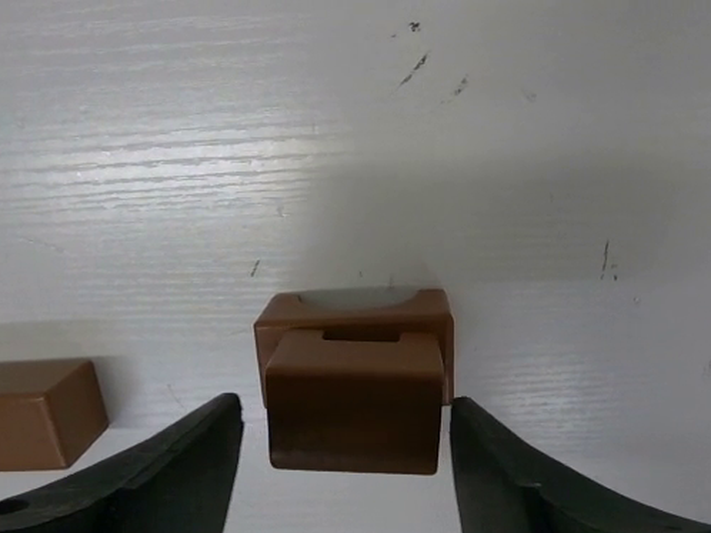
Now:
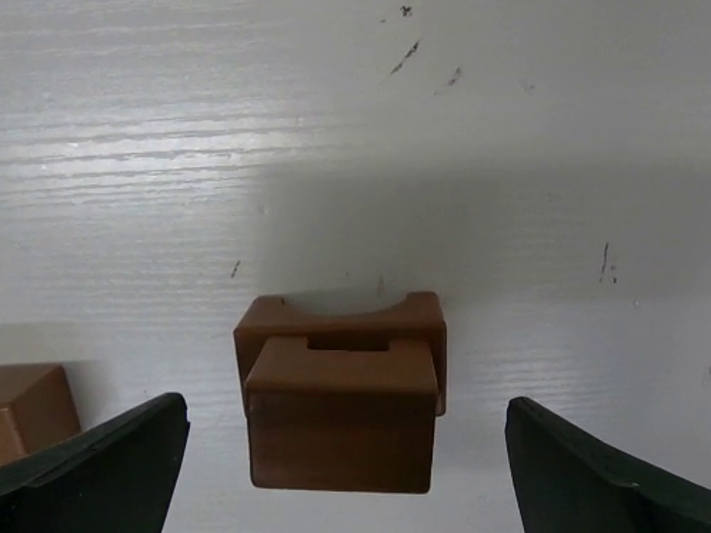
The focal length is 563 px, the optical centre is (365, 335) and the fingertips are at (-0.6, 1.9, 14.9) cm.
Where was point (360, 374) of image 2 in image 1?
[372, 360]
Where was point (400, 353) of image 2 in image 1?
[409, 344]
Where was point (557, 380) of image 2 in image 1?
[561, 375]
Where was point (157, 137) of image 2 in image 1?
[184, 146]
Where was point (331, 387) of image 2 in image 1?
[346, 372]
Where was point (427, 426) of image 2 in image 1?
[434, 411]
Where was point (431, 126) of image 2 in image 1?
[439, 132]
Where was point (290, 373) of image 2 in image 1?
[307, 361]
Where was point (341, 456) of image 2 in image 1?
[357, 434]
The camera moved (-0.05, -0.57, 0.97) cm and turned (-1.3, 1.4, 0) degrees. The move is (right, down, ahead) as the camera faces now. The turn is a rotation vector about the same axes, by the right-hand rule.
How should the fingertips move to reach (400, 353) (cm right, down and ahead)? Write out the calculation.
In image 1: (409, 344)
Lens distortion: small
Without the rotation = (409, 344) rotated by (1.3, -1.4, 0) degrees = (395, 331)
Disparity in y = 331 - 353 = -22 px
Pixels from centre = 331 - 335 = -4 px
Depth = (focal length × move down - pixels from centre × move ahead) / disparity = (563 × (-0.57) - (-4) × 0.97) / (-22) = (-320.91 - (-3.88)) / (-22) = -317.03 / (-22) = 14.4 cm
Right of the camera = (x - centre x) × depth / focal length = (400 - 365) × 14.4 / 563 = 0.9 cm
Down from the camera = (y - centre y) × depth / focal length = (353 - 335) × 14.4 / 563 = 0.5 cm
From the fingertips = (right, down, depth) - fingertips = (0.9, 0.5, 14.4) - (-0.6, 1.9, 14.9) = (1.5, -1.4, -0.5) cm
Would closing now pinch that exact spot? maybe
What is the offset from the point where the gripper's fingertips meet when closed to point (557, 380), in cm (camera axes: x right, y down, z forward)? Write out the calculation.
In image 1: (561, 375)
Lens distortion: small
Without the rotation = (561, 375) rotated by (1.3, -1.4, 0) degrees = (545, 362)
Disparity in y = 362 - 380 = -18 px
Pixels from centre = 362 - 335 = 27 px
Depth = (focal length × move down - pixels from centre × move ahead) / disparity = (563 × (-0.57) - 27 × 0.97) / (-18) = (-320.91 - 26.19) / (-18) = -347.1 / (-18) = 19.3 cm
Right of the camera = (x - centre x) × depth / focal length = (557 - 365) × 19.3 / 563 = 6.6 cm
Down from the camera = (y - centre y) × depth / focal length = (380 - 335) × 19.3 / 563 = 1.5 cm
From the fingertips = (right, down, depth) - fingertips = (6.6, 1.5, 19.3) - (-0.6, 1.9, 14.9) = (7.2, -0.4, 4.4) cm
Would closing now pinch that exact spot? no
